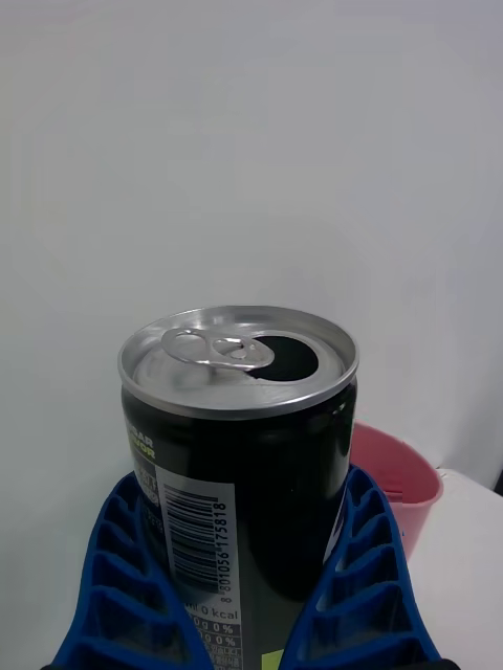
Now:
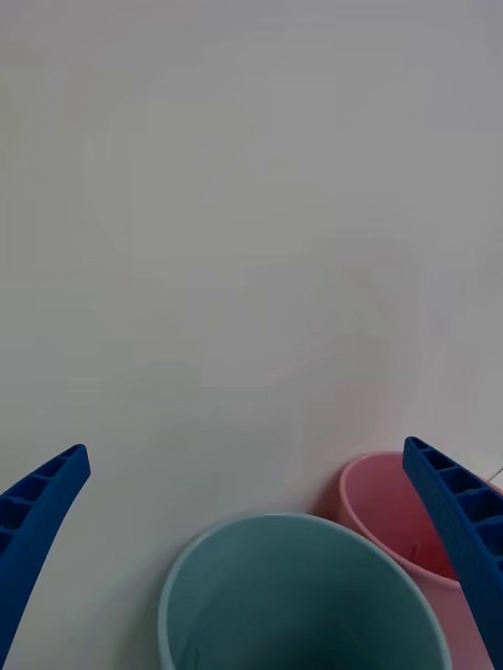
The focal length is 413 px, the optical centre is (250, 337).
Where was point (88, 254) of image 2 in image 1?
[128, 213]
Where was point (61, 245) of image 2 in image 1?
[112, 203]
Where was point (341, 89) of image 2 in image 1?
[311, 124]
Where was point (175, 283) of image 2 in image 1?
[182, 243]
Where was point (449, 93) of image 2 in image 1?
[395, 137]
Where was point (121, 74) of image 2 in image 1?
[164, 99]
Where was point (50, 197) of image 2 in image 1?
[110, 171]
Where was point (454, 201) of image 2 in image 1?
[397, 219]
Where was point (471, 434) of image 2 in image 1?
[407, 422]
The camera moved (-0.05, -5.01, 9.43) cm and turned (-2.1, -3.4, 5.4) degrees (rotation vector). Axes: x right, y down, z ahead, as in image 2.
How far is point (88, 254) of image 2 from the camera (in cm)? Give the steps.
Same point in image 1: (128, 213)
Lens distortion: small
With the camera's turn undone = (128, 213) rotated by (2.1, 3.4, -5.4) degrees = (141, 209)
Disparity in x = 141 - 88 = 53 px
Pixels from centre = 141 - 250 = -109 px
Depth = (focal length × move right - pixels from centre × move ahead) / disparity = (413 × (-0.05) - (-109) × 9.43) / 53 = (-20.65 - (-1027.87)) / 53 = 1007.22 / 53 = 19.0 cm
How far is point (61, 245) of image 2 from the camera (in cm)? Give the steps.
Same point in image 1: (112, 203)
Lens distortion: small
With the camera's turn undone = (112, 203) rotated by (2.1, 3.4, -5.4) degrees = (125, 201)
Disparity in x = 125 - 61 = 64 px
Pixels from centre = 125 - 250 = -125 px
Depth = (focal length × move right - pixels from centre × move ahead) / disparity = (413 × (-0.05) - (-125) × 9.43) / 64 = (-20.65 - (-1178.75)) / 64 = 1158.1 / 64 = 18.1 cm
